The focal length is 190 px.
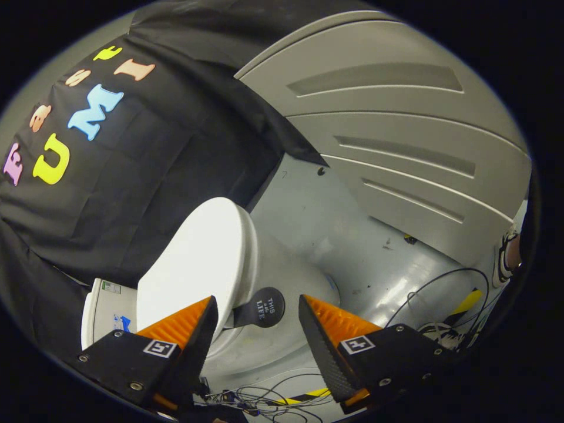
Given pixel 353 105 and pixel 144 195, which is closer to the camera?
pixel 353 105

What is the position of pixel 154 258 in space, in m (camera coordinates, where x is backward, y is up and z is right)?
(-0.956, -0.324, -0.773)

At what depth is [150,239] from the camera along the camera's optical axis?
92.1 centimetres

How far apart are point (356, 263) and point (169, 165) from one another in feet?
3.263

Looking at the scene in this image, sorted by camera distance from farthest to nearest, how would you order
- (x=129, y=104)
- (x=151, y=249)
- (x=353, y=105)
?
(x=151, y=249), (x=129, y=104), (x=353, y=105)

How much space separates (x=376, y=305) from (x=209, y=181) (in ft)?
3.332

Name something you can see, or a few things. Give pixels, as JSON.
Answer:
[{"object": "grey-white bowl", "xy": [290, 264]}, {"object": "white toilet lid", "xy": [201, 258]}, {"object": "tank", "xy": [104, 305]}]

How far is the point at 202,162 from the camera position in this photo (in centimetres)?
95.6

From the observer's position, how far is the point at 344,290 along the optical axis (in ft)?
1.676

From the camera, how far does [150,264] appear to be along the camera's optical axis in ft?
3.105

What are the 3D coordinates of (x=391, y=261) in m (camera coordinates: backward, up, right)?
(-0.457, -0.153, 0.308)

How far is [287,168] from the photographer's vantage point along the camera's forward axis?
0.943 metres

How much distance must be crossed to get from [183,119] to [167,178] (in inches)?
15.05

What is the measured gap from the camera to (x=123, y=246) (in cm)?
83.1

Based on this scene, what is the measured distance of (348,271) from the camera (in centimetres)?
53.2

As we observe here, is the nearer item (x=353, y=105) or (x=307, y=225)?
(x=353, y=105)

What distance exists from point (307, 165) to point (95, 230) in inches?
48.76

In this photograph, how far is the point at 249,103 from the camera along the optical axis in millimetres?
921
